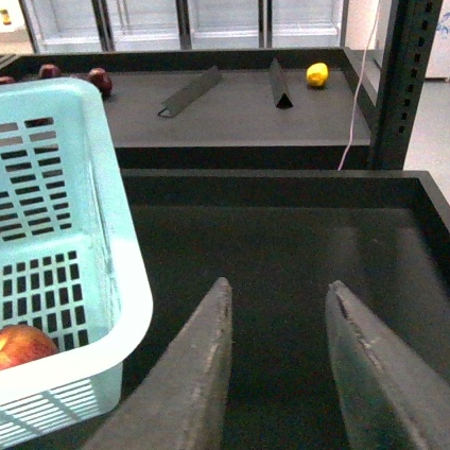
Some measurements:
<question>How much left-right adjustment before the fingers are lined up with the basket at column 20, row 229? Use inches.</question>
<answer>10.1 inches left.</answer>
<question>What's the range from the camera to the basket at column 20, row 229? Use inches.</question>
<answer>18.4 inches.</answer>
